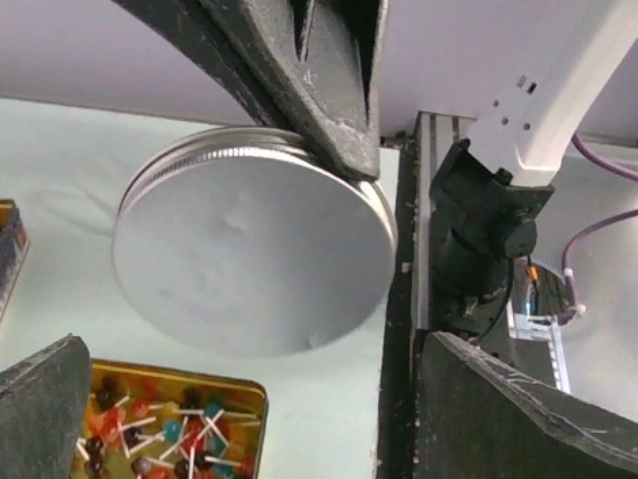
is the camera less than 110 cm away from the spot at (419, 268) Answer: yes
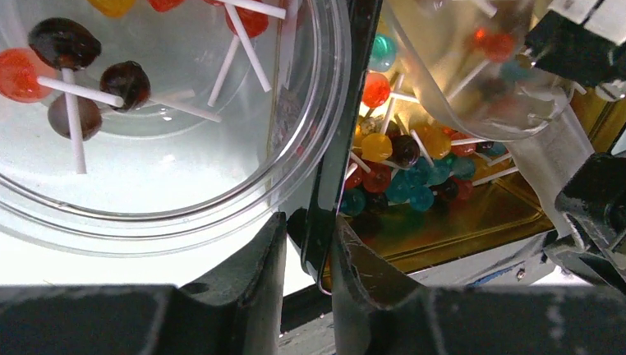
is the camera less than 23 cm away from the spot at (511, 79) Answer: yes
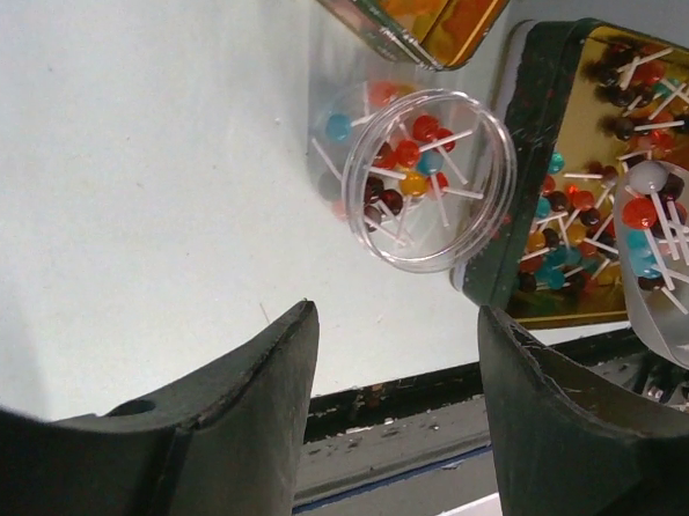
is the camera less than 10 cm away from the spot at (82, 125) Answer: no
